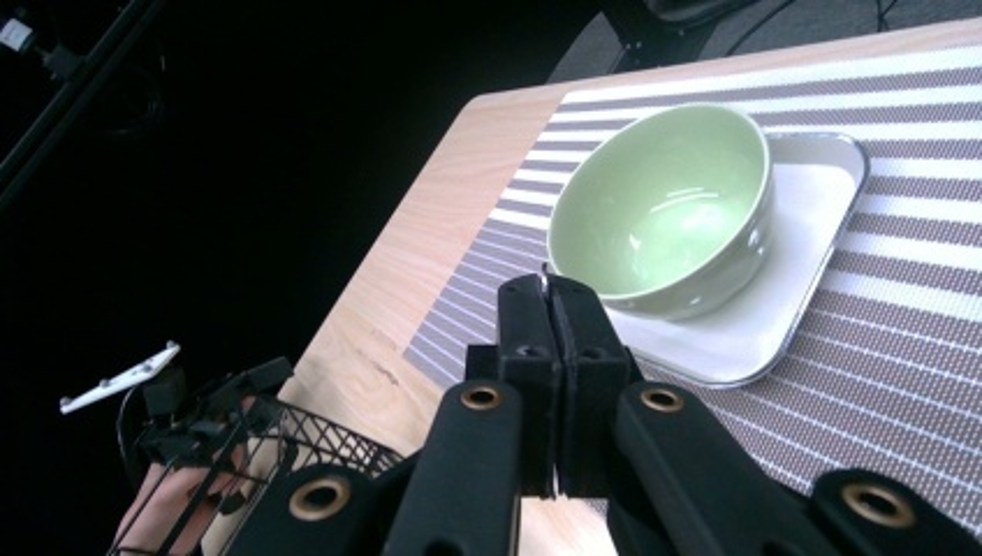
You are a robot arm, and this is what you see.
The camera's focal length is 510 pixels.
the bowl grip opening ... 12 centimeters
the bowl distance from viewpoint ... 31 centimeters
